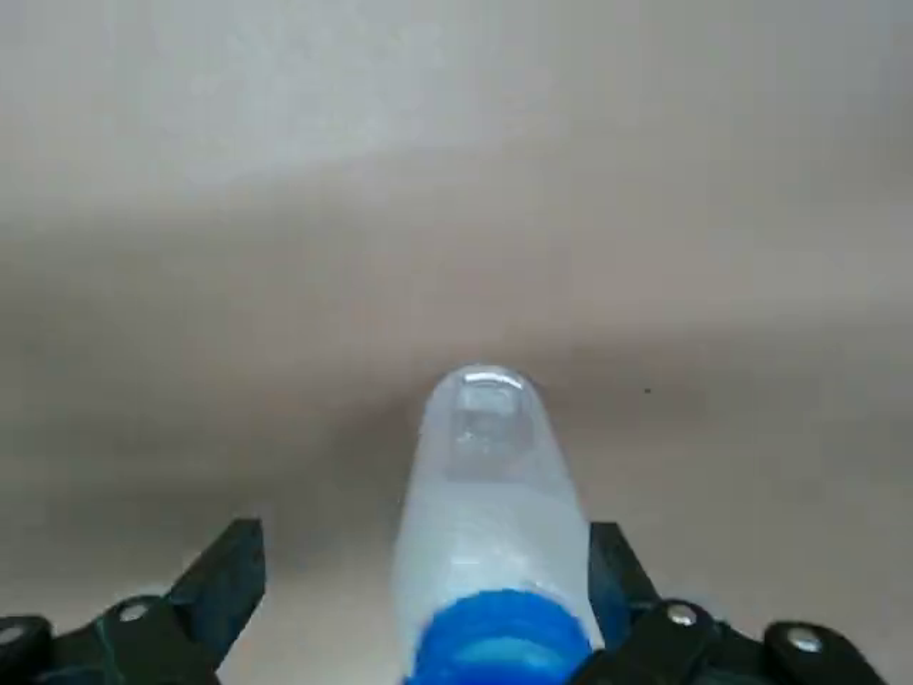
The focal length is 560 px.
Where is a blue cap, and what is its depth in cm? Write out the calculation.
Location: (502, 635)
Opposite edges: (422, 637), (585, 637)
Size in the image = 585 − 422 = 163 px
Actual size ≈ 5.9 cm
Depth = focal length × actual size ÷ size in the image = 560 × 5.9 ÷ 163 = 20.3 cm
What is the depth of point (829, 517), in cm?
41.3
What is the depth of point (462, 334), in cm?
40.4
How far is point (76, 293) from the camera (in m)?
0.417
